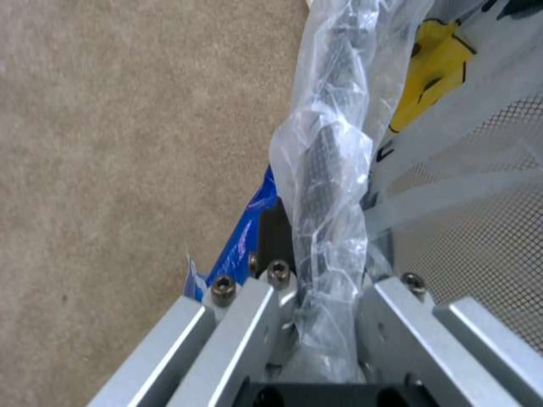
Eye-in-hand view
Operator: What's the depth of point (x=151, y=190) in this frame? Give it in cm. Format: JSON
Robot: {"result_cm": 42.6}
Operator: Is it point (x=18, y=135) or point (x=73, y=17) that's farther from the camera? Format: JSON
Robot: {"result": "point (x=73, y=17)"}
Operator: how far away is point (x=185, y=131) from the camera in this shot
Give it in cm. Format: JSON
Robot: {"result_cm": 46.1}
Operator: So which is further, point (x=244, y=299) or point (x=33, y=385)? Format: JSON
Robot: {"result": "point (x=33, y=385)"}
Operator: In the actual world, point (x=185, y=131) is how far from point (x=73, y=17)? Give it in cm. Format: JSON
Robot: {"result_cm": 25.4}
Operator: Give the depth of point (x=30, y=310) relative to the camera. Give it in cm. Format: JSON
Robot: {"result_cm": 35.9}
